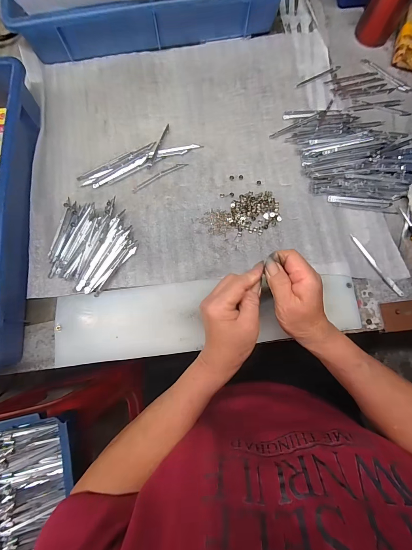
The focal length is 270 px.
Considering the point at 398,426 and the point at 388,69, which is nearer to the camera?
the point at 398,426

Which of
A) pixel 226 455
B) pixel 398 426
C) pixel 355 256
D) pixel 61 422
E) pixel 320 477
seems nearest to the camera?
pixel 320 477

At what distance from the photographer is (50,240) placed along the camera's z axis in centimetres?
38.6

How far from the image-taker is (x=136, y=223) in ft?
1.298

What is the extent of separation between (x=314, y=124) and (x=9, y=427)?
67.0cm

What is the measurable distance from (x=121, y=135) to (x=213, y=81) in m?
0.179

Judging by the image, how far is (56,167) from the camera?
0.410 metres

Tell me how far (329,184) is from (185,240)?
23.1 centimetres

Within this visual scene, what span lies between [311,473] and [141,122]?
49.3 cm

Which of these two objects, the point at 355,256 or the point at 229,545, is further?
the point at 355,256

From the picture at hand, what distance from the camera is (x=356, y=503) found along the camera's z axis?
0.592 feet

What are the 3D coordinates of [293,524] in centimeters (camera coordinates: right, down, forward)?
(5.7, 16.3, 17.6)

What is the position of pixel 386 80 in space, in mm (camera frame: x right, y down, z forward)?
(297, -321, 443)

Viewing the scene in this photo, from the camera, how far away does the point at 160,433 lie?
0.273m

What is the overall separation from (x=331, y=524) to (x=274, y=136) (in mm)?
455

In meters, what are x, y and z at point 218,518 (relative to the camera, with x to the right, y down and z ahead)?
(0.009, 0.166, 0.183)

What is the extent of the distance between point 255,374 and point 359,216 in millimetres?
327

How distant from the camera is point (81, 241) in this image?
374 mm

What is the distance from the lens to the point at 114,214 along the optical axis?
0.392 metres

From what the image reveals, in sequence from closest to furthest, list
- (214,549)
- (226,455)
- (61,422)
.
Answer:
1. (214,549)
2. (226,455)
3. (61,422)

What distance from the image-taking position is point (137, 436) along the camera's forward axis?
0.277 meters

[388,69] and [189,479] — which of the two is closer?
[189,479]

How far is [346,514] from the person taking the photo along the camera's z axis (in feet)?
0.576
